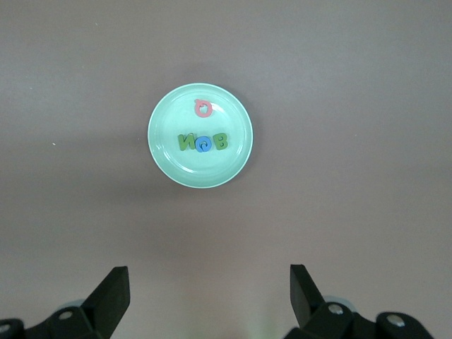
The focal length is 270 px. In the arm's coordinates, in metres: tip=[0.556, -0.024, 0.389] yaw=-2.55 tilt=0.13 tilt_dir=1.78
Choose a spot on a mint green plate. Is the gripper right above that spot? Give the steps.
Mint green plate: pixel (212, 132)
Spot straight below the gripper: (229, 155)
Offset right in the picture: about -0.032 m
Offset up in the picture: about 0.046 m
Picture right, in the arm's axes = (cos(yaw), sin(yaw)) = (cos(-2.55), sin(-2.55)) = (-0.830, -0.558)
Picture up, in the arm's axes = (-sin(yaw), cos(yaw)) = (0.558, -0.830)
Move = offset right * picture right + offset up * picture up = -0.032 * (-0.830, -0.558) + 0.046 * (0.558, -0.830) = (0.052, -0.020) m
New position = tip + move = (0.556, -0.024) + (0.052, -0.020) = (0.608, -0.044) m
Distance to move = sqrt(0.052^2 + (-0.020)^2) = 0.056 m
Lined up (within 0.02 m)? 0.056 >= 0.02, so no
